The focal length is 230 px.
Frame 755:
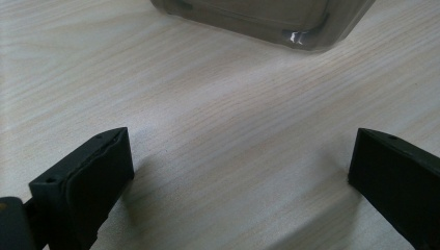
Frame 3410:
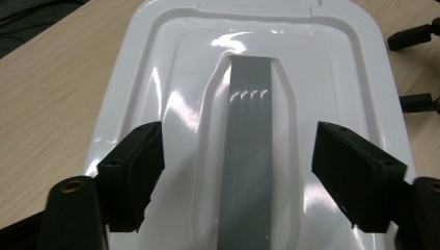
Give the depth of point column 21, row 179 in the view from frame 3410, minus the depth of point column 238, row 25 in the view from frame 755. 109 millimetres
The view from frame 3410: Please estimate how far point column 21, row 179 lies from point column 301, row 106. 329 millimetres
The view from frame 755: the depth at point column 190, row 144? 110 millimetres
